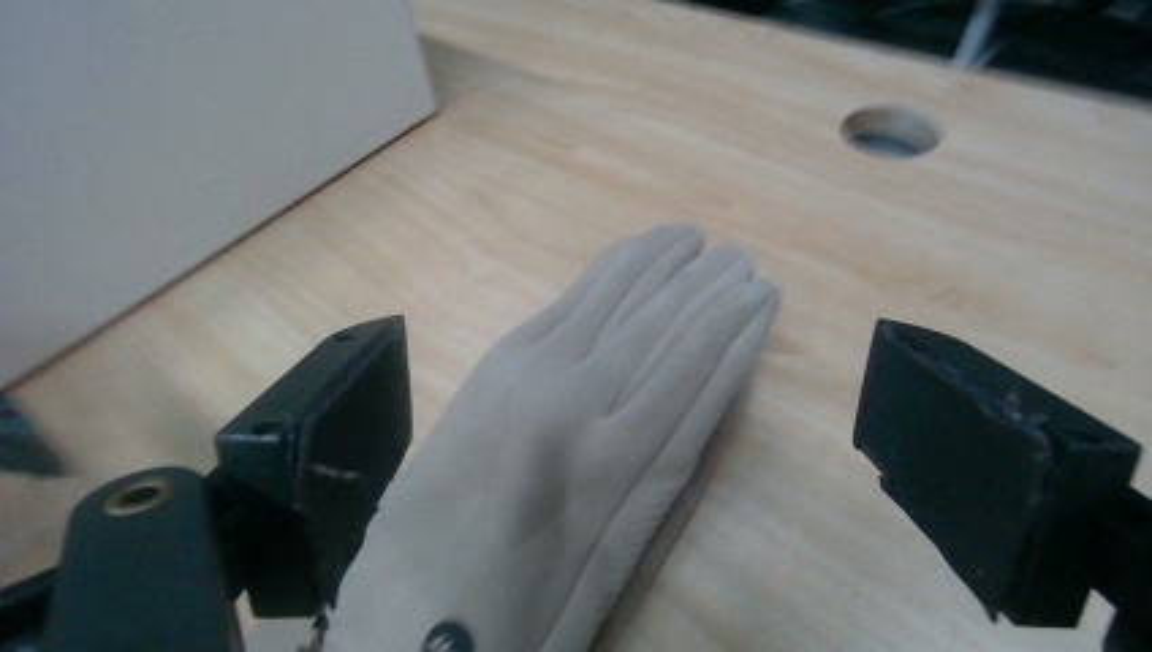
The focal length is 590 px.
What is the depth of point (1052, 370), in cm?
21.8
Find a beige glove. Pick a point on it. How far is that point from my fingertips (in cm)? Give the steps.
Where the fingertips would meet: pixel (621, 370), depth ≈ 11.2 cm
Beige glove: pixel (525, 503), depth ≈ 17.6 cm
Ahead = object depth − fingertip depth = 17.6 − 11.2 = 6.4 cm
Right of the fingertips ≈ -2.3 cm
Down from the fingertips ≈ 4.4 cm
Straight-line distance = √(ahead² + right² + down²) = √(6.4² + (-2.3)² + 4.4²) = 8.1 cm
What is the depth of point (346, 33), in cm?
30.3
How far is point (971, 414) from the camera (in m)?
0.074
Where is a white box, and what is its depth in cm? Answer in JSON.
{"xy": [188, 110], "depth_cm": 26.2}
